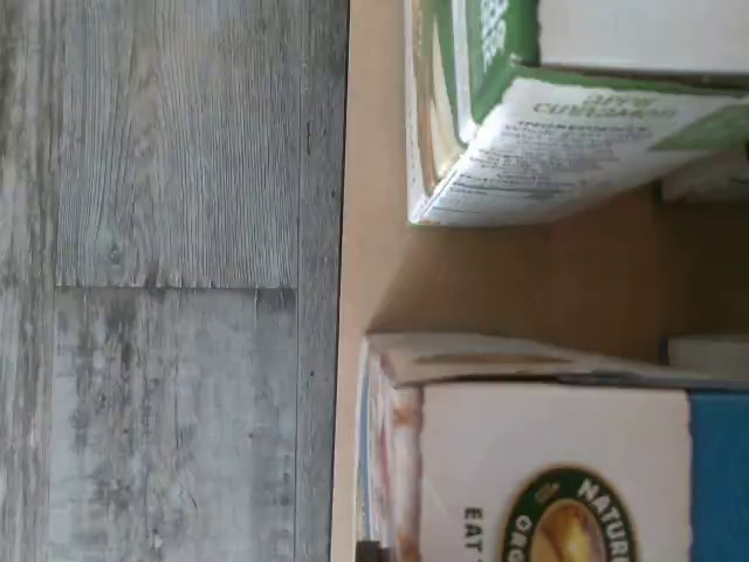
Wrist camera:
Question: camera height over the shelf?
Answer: 0.311 m

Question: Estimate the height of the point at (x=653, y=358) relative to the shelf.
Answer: 0.000 m

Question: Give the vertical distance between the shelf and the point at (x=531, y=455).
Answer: 0.202 m

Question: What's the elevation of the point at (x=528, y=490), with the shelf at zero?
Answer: 0.202 m

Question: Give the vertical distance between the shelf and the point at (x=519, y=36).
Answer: 0.202 m

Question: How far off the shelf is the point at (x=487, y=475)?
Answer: 0.202 m

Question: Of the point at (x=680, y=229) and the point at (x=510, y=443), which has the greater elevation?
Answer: the point at (x=510, y=443)

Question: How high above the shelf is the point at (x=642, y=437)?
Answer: 0.201 m

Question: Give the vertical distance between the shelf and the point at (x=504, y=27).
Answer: 0.199 m

